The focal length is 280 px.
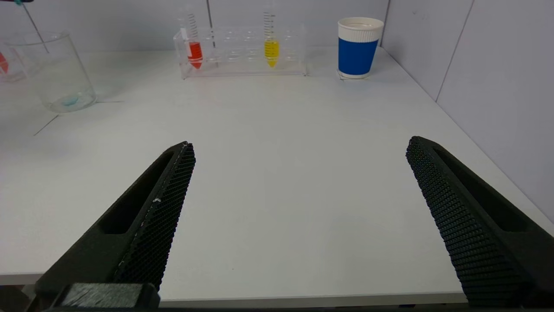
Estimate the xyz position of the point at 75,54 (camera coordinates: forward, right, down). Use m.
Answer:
(0.420, -0.306, -0.158)

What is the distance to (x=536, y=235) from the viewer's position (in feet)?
0.24

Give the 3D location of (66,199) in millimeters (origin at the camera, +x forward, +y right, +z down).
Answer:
(293, -223, 41)

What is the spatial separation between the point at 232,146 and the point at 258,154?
1.51 inches

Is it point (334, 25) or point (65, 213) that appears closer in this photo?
point (65, 213)

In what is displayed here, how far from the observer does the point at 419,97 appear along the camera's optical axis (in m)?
0.46

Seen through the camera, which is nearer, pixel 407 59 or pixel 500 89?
pixel 500 89

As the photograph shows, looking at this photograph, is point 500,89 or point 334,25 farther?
point 334,25

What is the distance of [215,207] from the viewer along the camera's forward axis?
0.921ft

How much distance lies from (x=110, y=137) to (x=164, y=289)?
25.4 cm

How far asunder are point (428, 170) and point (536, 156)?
26.1cm

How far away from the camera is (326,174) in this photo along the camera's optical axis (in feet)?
1.04

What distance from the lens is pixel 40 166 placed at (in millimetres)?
336

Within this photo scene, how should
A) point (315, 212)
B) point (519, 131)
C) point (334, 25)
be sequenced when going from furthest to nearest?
point (334, 25), point (519, 131), point (315, 212)

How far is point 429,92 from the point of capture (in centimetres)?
46.8

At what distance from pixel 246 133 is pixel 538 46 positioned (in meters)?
0.33

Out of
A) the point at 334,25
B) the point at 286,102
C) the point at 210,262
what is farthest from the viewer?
the point at 334,25

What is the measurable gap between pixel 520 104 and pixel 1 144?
2.067ft

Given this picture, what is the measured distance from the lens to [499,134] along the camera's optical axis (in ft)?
1.06

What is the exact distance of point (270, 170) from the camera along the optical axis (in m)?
0.32

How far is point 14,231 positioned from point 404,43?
64.6 cm

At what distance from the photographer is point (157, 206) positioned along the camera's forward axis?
87 millimetres

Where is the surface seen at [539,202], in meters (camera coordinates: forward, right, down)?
(0.273, 0.255, 0.042)
